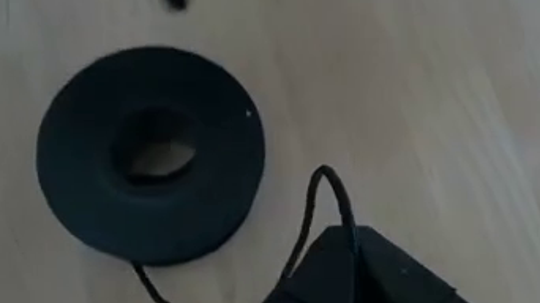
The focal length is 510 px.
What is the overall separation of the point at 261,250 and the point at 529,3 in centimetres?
16.3

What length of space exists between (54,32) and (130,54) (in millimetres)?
37

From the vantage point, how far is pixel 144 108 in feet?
0.594

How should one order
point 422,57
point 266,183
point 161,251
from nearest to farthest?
point 161,251 < point 266,183 < point 422,57

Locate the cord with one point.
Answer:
(345,209)

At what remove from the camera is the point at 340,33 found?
0.211 m

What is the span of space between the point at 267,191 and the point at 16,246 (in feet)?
0.289

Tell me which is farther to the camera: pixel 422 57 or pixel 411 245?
pixel 422 57

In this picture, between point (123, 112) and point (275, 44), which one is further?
point (275, 44)

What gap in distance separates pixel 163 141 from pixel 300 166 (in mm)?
52

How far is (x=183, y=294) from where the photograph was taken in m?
0.178

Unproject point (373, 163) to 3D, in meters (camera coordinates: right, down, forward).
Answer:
(0.041, 0.005, 0.198)

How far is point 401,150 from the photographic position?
0.200 meters

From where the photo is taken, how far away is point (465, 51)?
0.707 feet

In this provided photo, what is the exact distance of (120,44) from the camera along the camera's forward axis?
0.658 ft

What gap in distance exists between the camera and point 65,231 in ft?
0.592

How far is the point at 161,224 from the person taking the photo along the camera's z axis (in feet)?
0.566

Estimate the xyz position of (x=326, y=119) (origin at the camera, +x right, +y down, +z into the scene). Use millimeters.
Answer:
(22, -13, 201)
